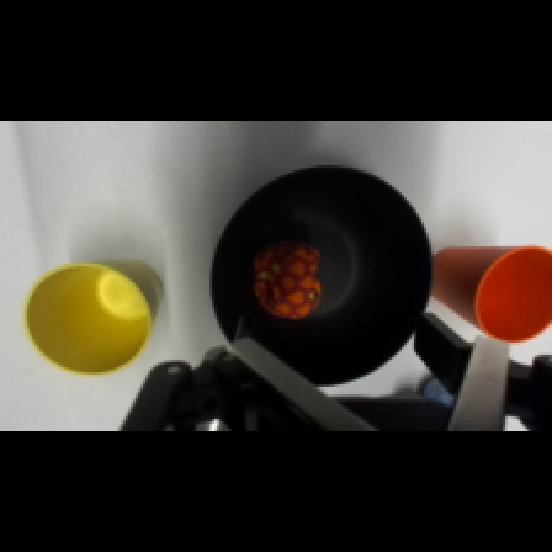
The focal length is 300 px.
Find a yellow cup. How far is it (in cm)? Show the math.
Pixel: (82, 319)
Edge pixels: (93, 264), (93, 373)
Apparent size = 373 − 264 = 109 px
Physical size ≈ 8.7 cm
Distance from the camera = focal length × physical size / apparent size = 300 × 8.7 / 109 = 23.9 cm
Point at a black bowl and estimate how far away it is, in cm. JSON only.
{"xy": [375, 274], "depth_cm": 28.1}
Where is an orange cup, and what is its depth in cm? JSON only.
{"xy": [503, 292], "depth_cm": 28.1}
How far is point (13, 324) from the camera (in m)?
0.266
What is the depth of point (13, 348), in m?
0.270
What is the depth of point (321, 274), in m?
0.288
